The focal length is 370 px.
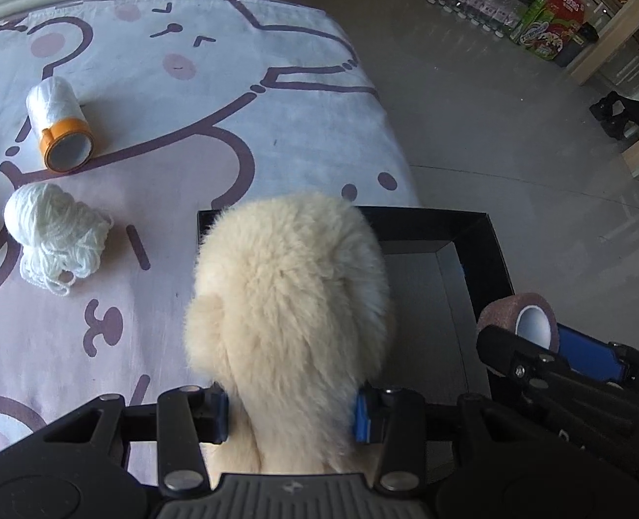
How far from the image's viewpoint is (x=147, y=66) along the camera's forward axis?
0.976 feet

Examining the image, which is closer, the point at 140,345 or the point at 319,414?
the point at 319,414

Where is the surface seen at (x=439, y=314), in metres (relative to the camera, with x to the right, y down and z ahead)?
(0.098, 0.043, 0.288)

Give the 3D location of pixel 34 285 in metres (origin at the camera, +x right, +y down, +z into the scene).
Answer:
(-0.191, 0.013, 0.194)

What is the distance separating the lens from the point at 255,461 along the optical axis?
107 millimetres

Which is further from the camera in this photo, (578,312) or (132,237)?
(578,312)

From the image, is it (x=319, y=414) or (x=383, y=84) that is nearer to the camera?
(x=319, y=414)

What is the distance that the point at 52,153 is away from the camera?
0.678 ft

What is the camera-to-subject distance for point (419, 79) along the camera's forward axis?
0.75 meters

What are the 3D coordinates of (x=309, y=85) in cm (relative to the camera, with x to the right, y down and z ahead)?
(-0.7, -17.8, 34.6)

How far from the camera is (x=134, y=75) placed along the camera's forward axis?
0.948 ft

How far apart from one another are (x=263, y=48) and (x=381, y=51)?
51.7 centimetres

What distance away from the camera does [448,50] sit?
2.898 ft

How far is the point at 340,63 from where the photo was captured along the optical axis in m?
0.38

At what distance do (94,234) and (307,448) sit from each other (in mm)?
175

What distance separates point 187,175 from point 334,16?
2.474 feet

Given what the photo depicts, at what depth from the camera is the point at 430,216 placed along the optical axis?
0.818 ft

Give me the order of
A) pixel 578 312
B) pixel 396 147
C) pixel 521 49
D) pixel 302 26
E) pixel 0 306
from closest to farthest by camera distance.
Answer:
pixel 0 306, pixel 396 147, pixel 302 26, pixel 578 312, pixel 521 49

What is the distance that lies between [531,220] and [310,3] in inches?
28.75

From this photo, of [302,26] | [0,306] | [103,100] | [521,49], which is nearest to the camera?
[0,306]

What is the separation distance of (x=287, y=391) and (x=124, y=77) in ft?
1.08

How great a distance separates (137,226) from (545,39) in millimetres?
1648

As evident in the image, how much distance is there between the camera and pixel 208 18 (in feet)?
1.15
